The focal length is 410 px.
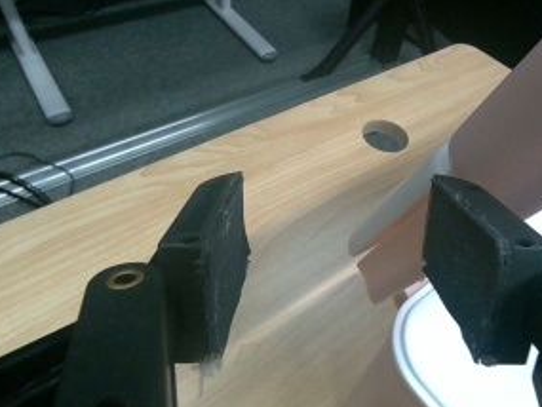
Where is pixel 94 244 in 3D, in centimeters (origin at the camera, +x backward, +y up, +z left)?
(-33.2, -3.2, 13.7)

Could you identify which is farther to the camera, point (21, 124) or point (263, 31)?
point (263, 31)

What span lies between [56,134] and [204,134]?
43.4 cm

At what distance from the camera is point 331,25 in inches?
70.02

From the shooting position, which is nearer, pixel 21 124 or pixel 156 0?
pixel 21 124

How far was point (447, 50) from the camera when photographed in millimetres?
556

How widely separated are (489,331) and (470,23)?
1470 mm

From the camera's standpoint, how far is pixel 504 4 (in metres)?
1.143

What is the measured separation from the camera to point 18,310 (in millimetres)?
296

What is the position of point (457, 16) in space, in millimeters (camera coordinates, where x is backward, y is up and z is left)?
(-1308, 621, -617)

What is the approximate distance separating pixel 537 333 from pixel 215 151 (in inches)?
13.95

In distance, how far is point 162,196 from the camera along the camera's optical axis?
36.6 cm

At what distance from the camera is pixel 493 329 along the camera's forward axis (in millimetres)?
75

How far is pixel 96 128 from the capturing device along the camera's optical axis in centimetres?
128.8

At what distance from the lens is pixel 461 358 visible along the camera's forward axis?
0.171m

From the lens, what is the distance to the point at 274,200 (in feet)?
1.213

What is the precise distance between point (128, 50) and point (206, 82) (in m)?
0.348

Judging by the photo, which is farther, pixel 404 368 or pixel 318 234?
pixel 318 234

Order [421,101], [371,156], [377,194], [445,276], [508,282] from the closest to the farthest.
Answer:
[508,282] → [445,276] → [377,194] → [371,156] → [421,101]

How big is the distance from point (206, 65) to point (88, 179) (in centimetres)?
63.4

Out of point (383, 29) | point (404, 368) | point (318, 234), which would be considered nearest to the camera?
point (404, 368)

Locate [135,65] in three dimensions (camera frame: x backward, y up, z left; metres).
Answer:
(-1.503, 0.496, 0.482)

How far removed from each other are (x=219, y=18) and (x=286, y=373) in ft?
5.687
